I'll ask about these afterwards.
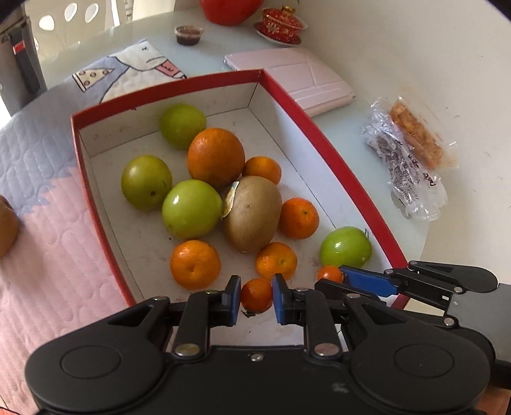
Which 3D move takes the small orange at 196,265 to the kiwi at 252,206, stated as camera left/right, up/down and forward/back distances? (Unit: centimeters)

4.3 centimetres to the right / 4.5 centimetres up / 1.8 centimetres forward

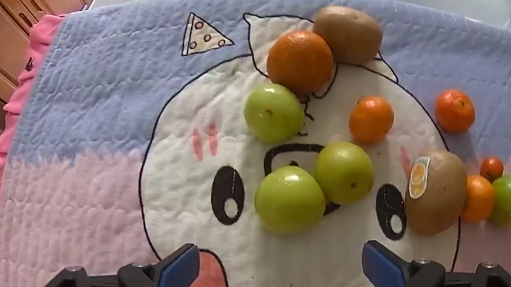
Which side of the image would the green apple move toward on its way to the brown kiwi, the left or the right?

Right

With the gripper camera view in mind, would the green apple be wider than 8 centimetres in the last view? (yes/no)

No

